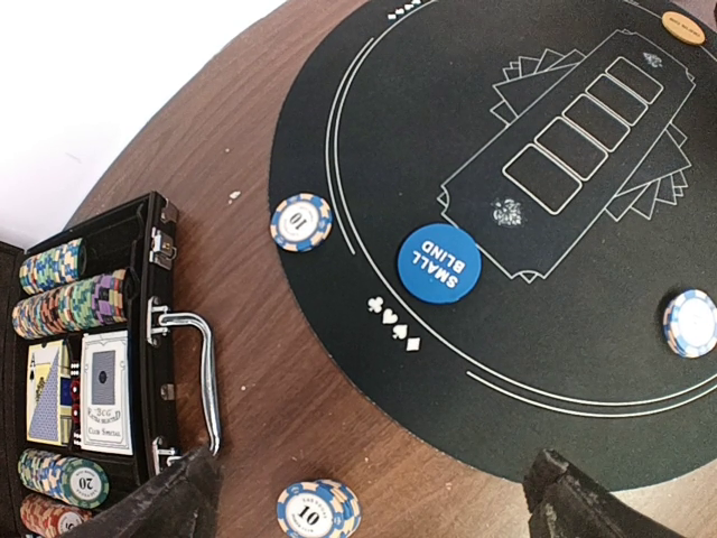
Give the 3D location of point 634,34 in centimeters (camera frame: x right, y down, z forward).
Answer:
(24.4, -22.5, 23.5)

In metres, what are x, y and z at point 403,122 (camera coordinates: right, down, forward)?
(0.025, -0.112, 0.252)

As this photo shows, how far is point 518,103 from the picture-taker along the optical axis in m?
0.238

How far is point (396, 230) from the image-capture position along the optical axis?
0.232 m

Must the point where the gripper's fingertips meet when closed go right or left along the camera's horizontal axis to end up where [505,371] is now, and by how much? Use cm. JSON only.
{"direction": "right", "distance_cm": 7.5}

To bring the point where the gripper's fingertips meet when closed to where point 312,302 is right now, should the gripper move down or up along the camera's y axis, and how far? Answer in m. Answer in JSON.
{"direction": "up", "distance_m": 0.039}

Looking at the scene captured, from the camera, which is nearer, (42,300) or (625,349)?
(625,349)

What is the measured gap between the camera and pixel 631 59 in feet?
0.752

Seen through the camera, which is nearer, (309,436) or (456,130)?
(309,436)

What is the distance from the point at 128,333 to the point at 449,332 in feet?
0.677

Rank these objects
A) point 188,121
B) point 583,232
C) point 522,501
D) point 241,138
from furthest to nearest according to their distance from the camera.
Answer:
point 188,121 → point 241,138 → point 583,232 → point 522,501

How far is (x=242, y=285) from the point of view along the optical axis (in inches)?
9.79

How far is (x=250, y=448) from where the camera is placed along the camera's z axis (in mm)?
217

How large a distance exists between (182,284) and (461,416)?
0.215 meters

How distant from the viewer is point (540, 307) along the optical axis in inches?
7.90

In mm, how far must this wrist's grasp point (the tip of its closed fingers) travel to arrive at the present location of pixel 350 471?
124

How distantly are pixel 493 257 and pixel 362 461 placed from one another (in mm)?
142

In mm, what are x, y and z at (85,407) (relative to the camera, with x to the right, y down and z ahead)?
(-215, 97, 221)

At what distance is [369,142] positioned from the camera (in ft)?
0.831

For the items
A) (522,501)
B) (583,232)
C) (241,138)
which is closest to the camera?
(522,501)

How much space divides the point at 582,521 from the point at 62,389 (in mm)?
352

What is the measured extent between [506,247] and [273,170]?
0.564 ft

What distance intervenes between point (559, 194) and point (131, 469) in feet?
1.148

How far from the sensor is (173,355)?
24.6 centimetres

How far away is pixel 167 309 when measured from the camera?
23.1 cm

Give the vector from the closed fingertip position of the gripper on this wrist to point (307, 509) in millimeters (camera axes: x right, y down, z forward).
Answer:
(-35, 73, 87)

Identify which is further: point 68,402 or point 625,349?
point 68,402
